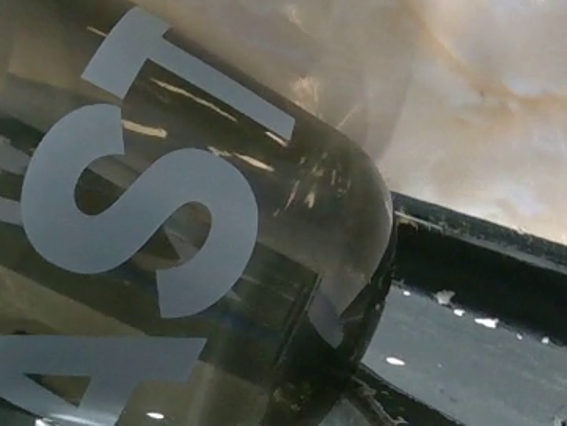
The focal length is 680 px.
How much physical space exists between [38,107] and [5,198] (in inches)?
0.50

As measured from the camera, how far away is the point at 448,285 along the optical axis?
6.43 inches

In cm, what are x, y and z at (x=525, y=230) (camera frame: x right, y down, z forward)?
(4.4, 0.3, 13.2)

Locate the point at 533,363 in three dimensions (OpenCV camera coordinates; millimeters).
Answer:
(58, 35, 167)

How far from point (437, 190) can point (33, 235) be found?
0.079 meters

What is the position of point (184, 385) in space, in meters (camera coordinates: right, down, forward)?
(-0.014, 0.024, 0.094)

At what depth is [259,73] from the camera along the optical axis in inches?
5.11

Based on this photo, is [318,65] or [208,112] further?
[318,65]

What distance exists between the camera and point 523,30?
98 mm

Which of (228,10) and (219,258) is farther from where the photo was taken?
(228,10)

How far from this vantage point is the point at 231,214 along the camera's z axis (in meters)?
0.093

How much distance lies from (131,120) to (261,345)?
0.036 m

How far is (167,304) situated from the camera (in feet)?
0.296

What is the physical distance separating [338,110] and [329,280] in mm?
40

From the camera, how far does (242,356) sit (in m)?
0.094

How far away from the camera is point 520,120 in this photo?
11.2 centimetres

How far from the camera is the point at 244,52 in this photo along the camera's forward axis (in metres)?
0.127

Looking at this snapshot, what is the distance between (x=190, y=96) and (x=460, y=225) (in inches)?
2.87

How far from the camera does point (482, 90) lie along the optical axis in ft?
0.360
